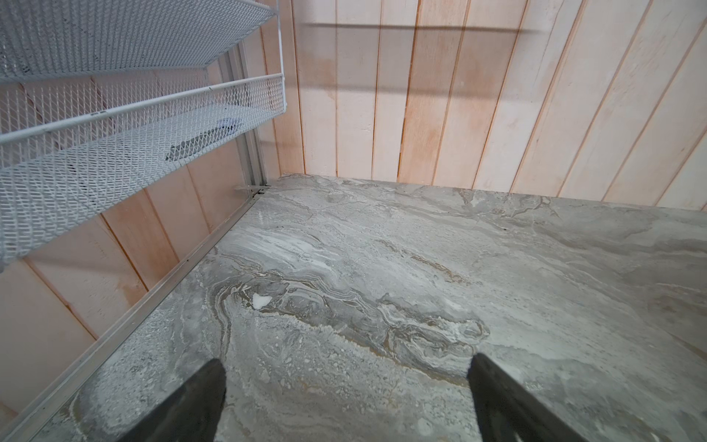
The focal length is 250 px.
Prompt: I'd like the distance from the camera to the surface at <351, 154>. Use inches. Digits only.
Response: 18.7

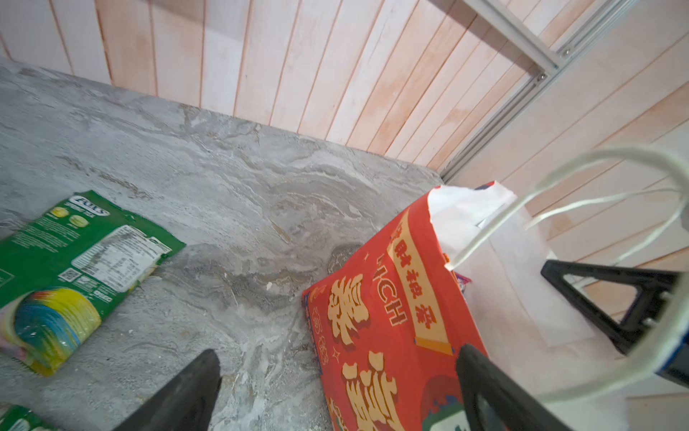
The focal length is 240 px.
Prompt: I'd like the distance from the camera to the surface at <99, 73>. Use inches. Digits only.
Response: 16.4

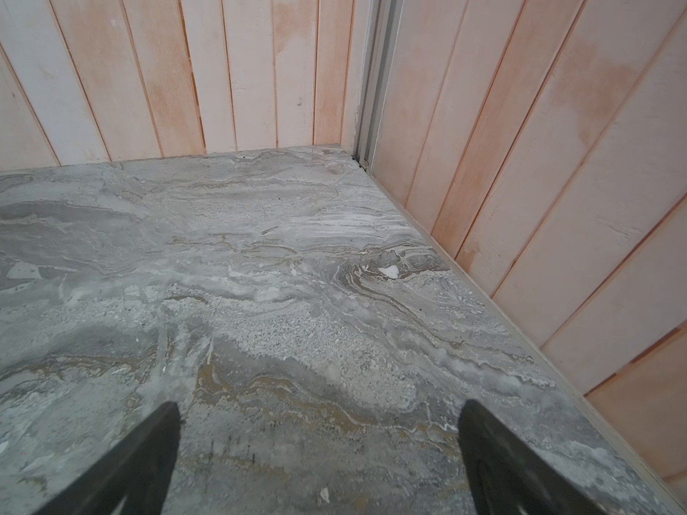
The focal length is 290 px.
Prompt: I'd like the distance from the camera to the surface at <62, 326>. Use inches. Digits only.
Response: 8.5

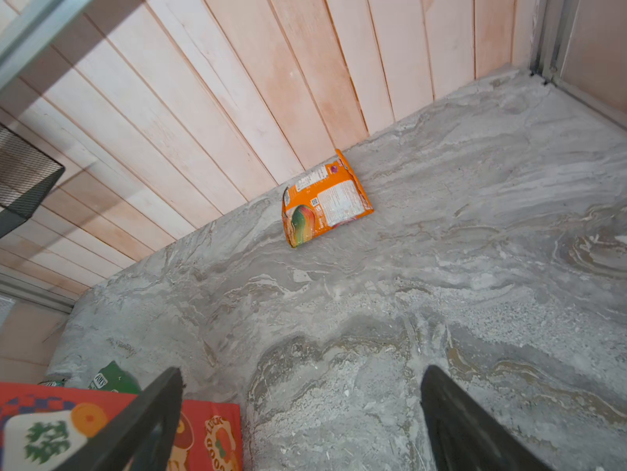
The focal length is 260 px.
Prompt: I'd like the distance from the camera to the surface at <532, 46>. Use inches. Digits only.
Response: 16.7

